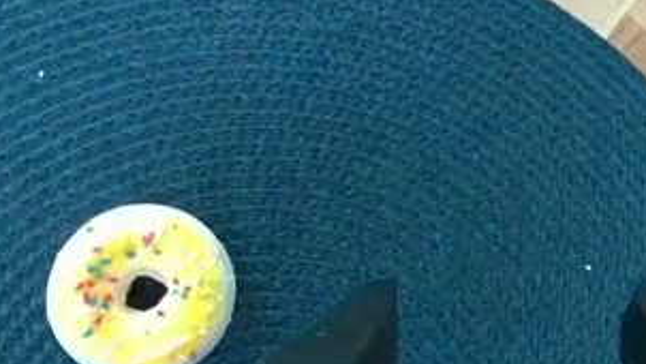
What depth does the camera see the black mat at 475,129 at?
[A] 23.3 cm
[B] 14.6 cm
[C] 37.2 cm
A
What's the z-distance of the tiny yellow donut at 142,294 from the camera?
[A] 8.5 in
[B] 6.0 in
A
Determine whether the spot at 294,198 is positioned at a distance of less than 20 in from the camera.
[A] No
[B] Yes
B
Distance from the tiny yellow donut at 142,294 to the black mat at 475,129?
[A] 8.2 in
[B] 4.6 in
B
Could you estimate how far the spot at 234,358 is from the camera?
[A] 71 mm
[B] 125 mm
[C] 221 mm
C
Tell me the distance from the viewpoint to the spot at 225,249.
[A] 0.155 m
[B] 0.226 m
B
